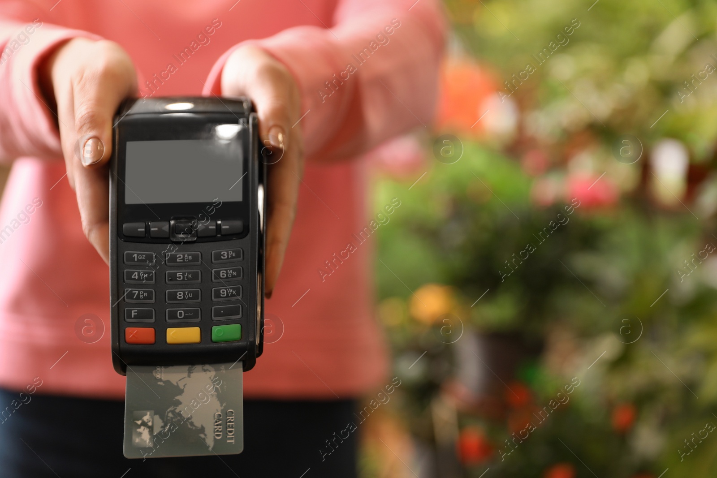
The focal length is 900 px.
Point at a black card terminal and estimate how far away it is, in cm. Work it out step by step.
Position in the image: (187, 233)
Opposite edges: (185, 362), (187, 97)
Size in the image = sqrt((187 - 185)**2 + (362 - 97)**2) = 265 px
Real size ~ 13.1 cm
Depth = focal length * real size / size in the image = 900 * 13.1 / 265 = 44.5 cm
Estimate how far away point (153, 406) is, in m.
0.432
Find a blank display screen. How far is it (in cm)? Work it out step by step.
Position in the image: (183, 172)
Opposite edges: (125, 175), (241, 169)
Size in the image = sqrt((241 - 125)**2 + (175 - 169)**2) = 116 px
Real size ~ 5.8 cm
Depth = focal length * real size / size in the image = 900 * 5.8 / 116 = 45.0 cm
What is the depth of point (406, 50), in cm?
62.9
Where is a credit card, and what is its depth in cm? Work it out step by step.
Position in the image: (184, 411)
Opposite edges: (125, 415), (242, 406)
Size in the image = sqrt((242 - 125)**2 + (415 - 406)**2) = 117 px
Real size ~ 5.6 cm
Depth = focal length * real size / size in the image = 900 * 5.6 / 117 = 43.1 cm
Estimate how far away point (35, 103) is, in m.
0.469
